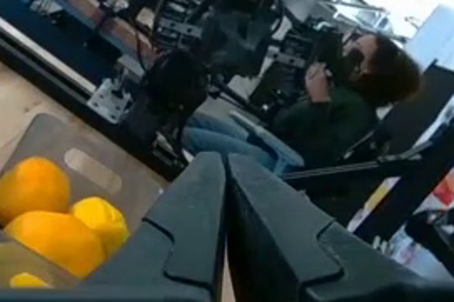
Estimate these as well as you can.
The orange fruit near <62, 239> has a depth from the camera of 380 mm.
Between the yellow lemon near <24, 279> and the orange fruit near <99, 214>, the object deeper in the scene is the orange fruit.
